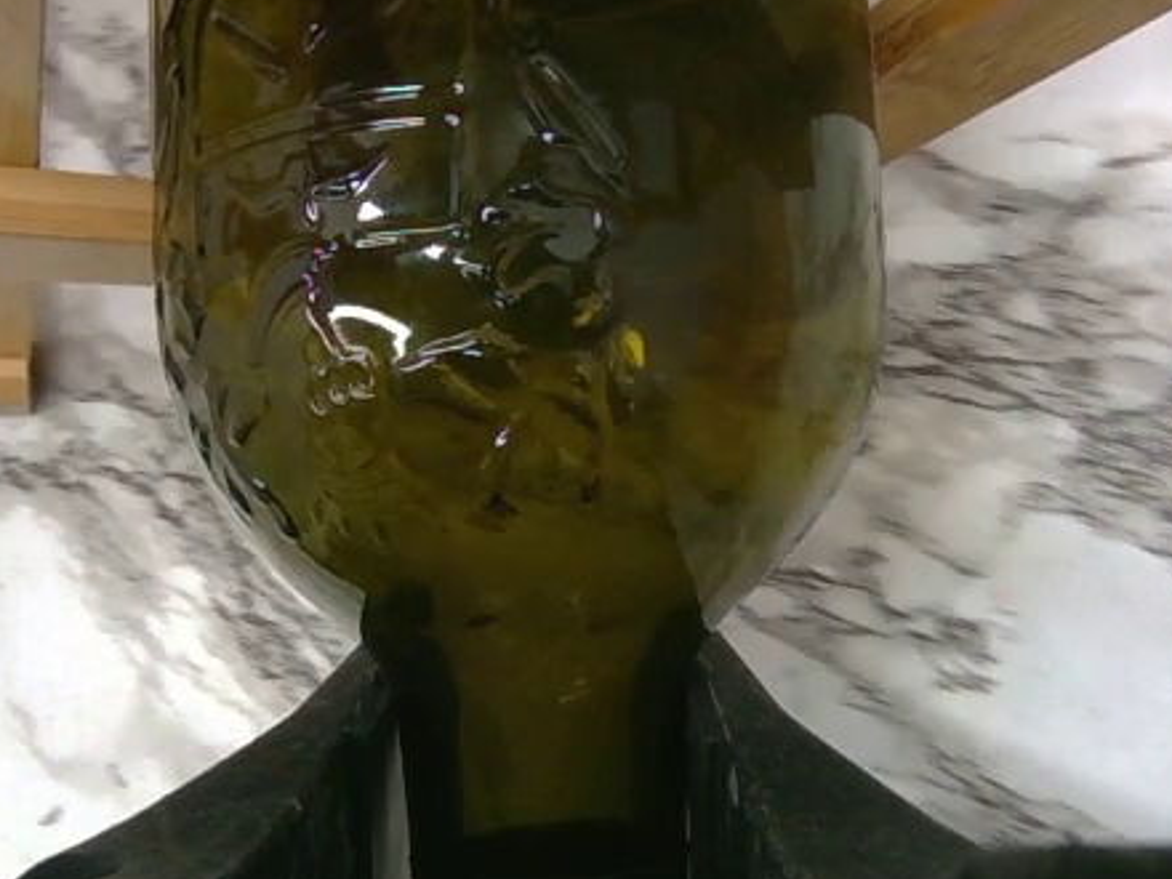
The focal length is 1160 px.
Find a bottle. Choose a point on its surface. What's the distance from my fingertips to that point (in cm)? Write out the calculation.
Where the fingertips would meet: pixel (556, 644), depth ≈ 14.9 cm
Bottle: pixel (518, 163), depth ≈ 9.7 cm
Forward = object depth − fingertip depth = 9.7 − 14.9 = -5.2 cm
Right of the fingertips ≈ -0.1 cm
Down from the fingertips ≈ -4.7 cm
Total distance = √(forward² + right² + down²) = √((-5.2)² + (-0.1)² + (-4.7)²) = 7.0 cm
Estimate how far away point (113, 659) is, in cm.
23.7
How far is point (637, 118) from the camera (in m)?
0.097
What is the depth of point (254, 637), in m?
0.225
